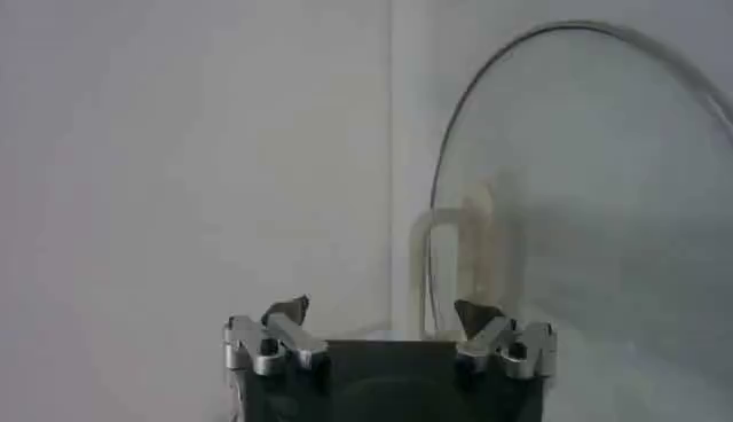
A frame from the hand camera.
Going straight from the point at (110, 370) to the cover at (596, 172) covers 619 mm.
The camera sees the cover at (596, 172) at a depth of 183 mm.
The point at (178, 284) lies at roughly 514 mm from the camera.
